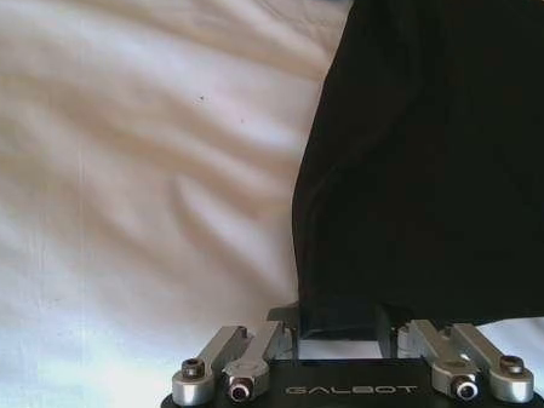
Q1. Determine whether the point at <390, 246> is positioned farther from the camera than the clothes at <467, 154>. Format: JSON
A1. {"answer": false}

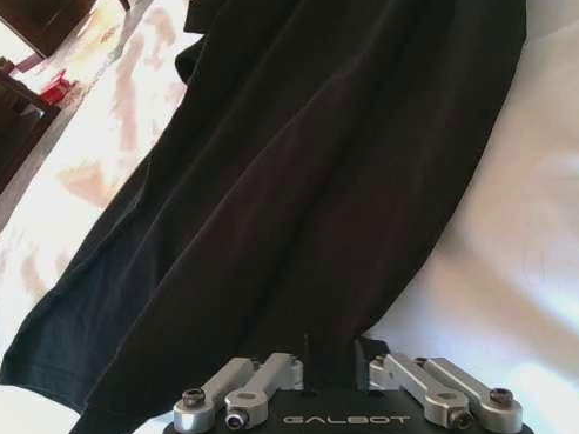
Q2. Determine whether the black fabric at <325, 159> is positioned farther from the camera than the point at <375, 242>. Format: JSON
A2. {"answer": true}

